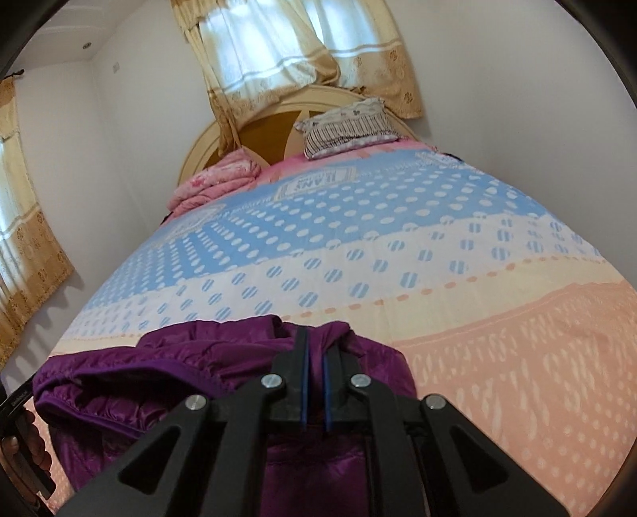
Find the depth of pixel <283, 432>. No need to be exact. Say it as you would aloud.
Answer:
Sixty-two millimetres
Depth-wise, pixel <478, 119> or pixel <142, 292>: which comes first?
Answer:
Pixel <142, 292>
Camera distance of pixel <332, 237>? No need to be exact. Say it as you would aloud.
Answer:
Four hundred fifty-three millimetres
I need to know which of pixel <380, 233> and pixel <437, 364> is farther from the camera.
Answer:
Pixel <380, 233>
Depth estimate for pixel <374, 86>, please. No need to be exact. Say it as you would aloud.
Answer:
One thousand two hundred thirty-nine millimetres
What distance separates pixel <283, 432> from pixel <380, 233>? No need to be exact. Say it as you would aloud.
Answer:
Three hundred ninety-four millimetres
